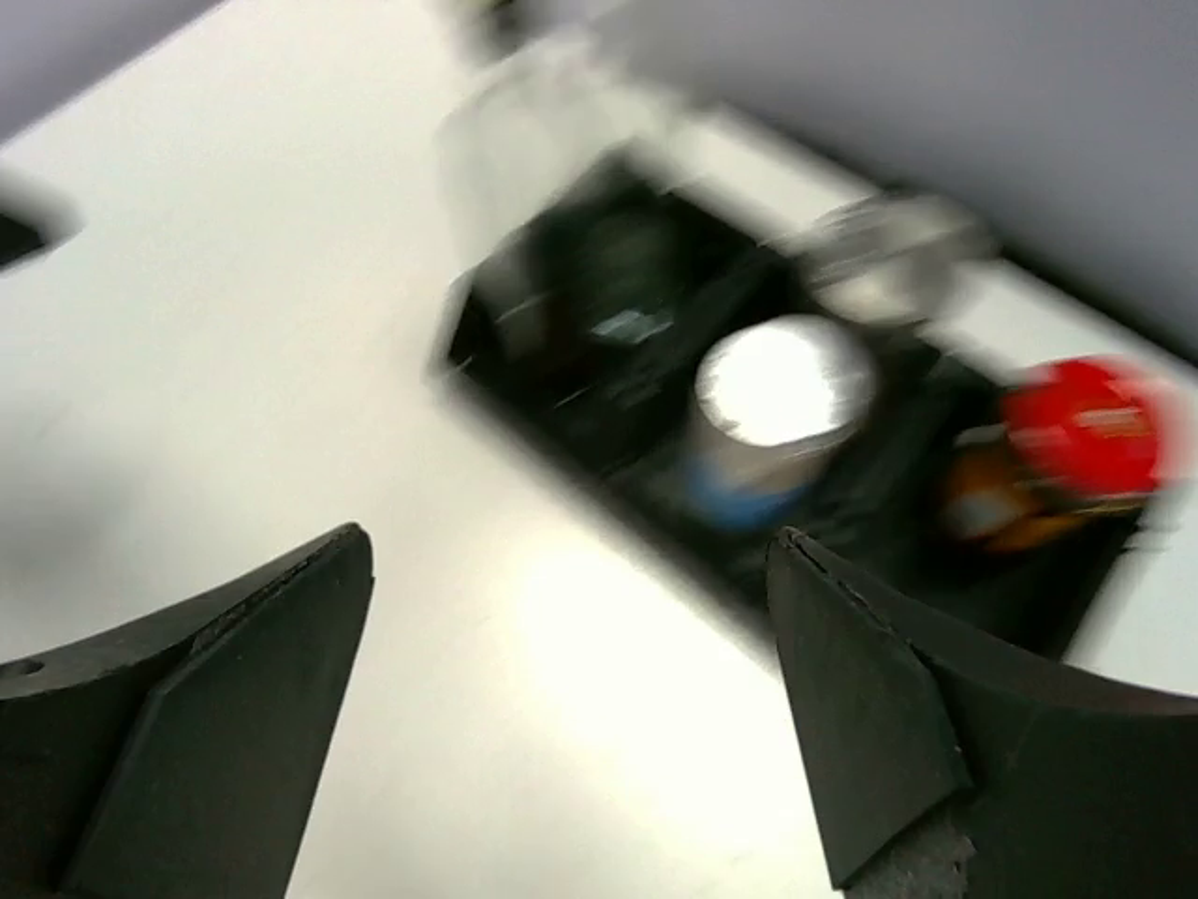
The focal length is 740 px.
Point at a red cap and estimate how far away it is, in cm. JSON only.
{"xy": [1082, 422], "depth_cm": 30.2}
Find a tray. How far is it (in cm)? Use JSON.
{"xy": [867, 510], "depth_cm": 36.3}
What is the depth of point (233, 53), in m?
0.635
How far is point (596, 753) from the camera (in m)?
0.384
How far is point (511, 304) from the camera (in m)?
0.422
